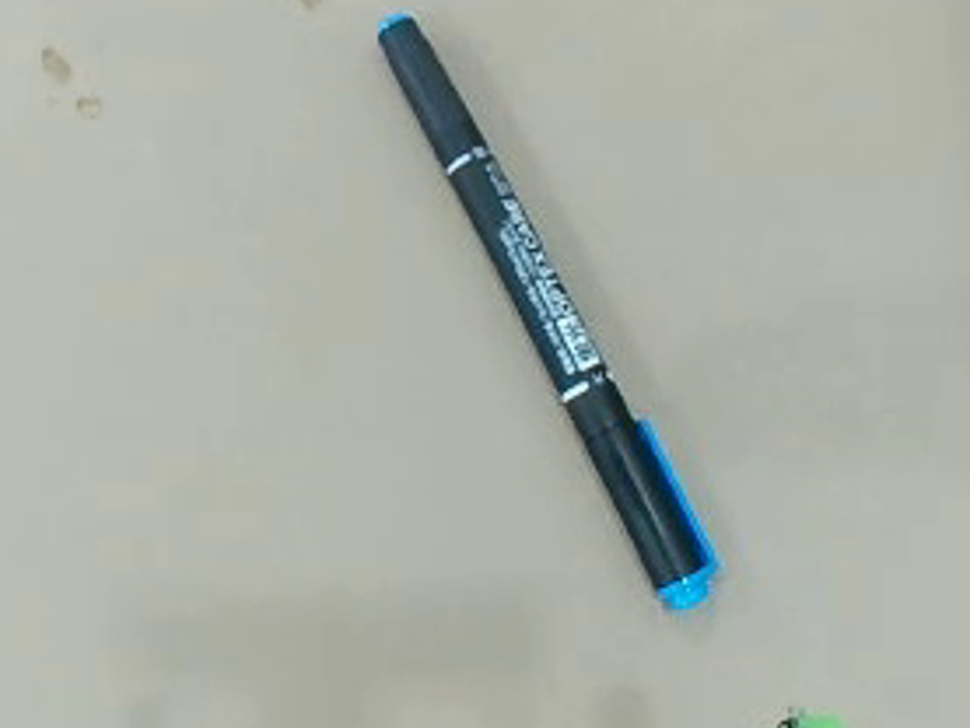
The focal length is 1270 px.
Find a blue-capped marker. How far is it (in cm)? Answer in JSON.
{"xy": [670, 540], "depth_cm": 23.4}
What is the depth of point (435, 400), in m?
0.25
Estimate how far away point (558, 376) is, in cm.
24.1
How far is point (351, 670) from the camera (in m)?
0.25
